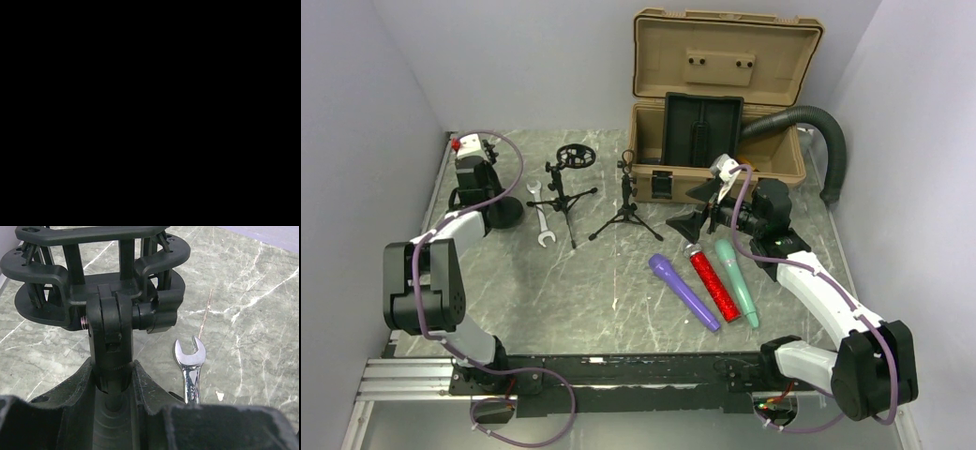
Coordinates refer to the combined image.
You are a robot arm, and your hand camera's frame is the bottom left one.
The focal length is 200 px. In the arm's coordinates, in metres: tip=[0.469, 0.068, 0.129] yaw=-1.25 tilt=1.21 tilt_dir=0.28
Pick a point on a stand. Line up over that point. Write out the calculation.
Stand: at (108, 333)
Spot straight below the gripper: (116, 362)
Error right in the picture: about -0.006 m
Error up in the picture: about 0.002 m
Picture right, in the arm's axes = (cos(yaw), sin(yaw)) = (cos(-1.25), sin(-1.25)) = (0.315, -0.949)
Picture up, in the arm's axes = (-sin(yaw), cos(yaw)) = (0.949, 0.315)
Move = error right * picture right + error up * picture up = -0.006 * (0.315, -0.949) + 0.002 * (0.949, 0.315) = (0.000, 0.006) m
Goal = tip + move = (0.469, 0.068) + (0.000, 0.006) = (0.469, 0.074) m
Length of the move = sqrt(0.000^2 + 0.006^2) = 0.006 m
Lined up before moving (within 0.02 m)? 0.006 < 0.02, so yes
